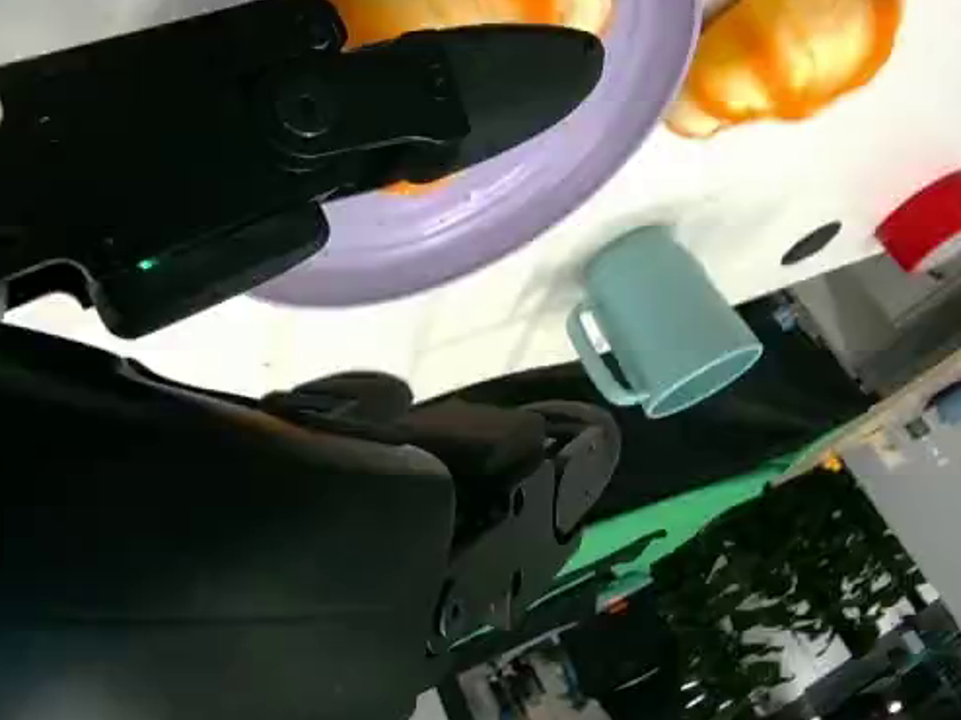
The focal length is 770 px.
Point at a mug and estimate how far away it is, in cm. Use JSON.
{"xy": [679, 341], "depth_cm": 42.3}
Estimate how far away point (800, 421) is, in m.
1.032
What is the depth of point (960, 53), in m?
0.450
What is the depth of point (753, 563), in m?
3.978
